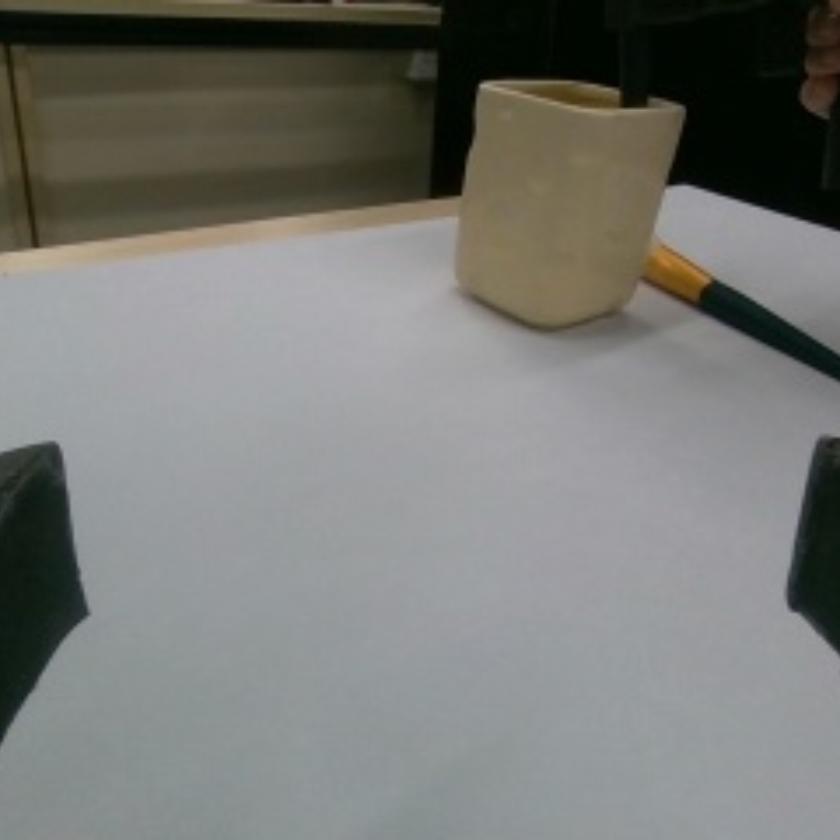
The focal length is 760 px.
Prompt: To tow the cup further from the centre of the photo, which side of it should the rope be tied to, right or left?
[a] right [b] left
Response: [a] right

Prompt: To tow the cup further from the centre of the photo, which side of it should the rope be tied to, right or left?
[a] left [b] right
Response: [b] right

